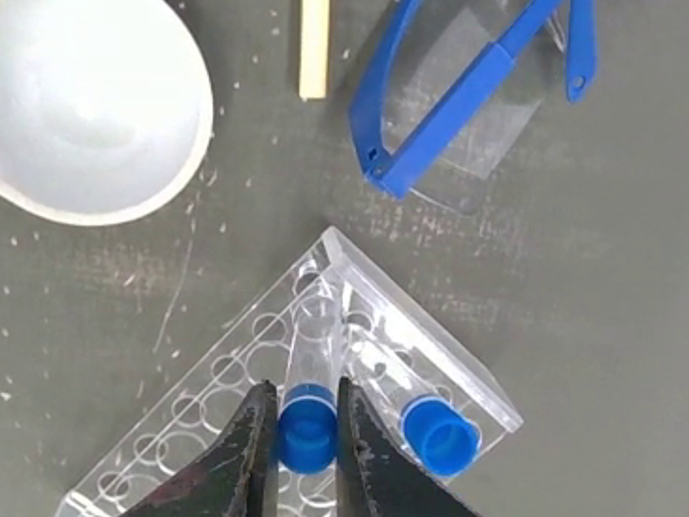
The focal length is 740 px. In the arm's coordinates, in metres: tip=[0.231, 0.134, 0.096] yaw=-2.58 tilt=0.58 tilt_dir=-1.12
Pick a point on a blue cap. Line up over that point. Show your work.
Blue cap: pixel (311, 418)
Where the gripper would land: (310, 403)
Error right in the picture ≈ 0.000 m
Error up in the picture ≈ 0.001 m
Picture right, in the arm's axes = (cos(yaw), sin(yaw)) = (cos(-2.58), sin(-2.58)) = (-0.846, -0.533)
Picture up, in the arm's axes = (-sin(yaw), cos(yaw)) = (0.533, -0.846)
Move = error right × picture right + error up × picture up = 0.000 × (-0.846, -0.533) + 0.001 × (0.533, -0.846) = (0.001, -0.001) m
Target = tip + move = (0.231, 0.134) + (0.001, -0.001) = (0.232, 0.133) m
Distance to move = √(0.001² + (-0.001)²) = 0.001 m
Lined up before moving (within 0.02 m)? 0.001 < 0.02, so yes
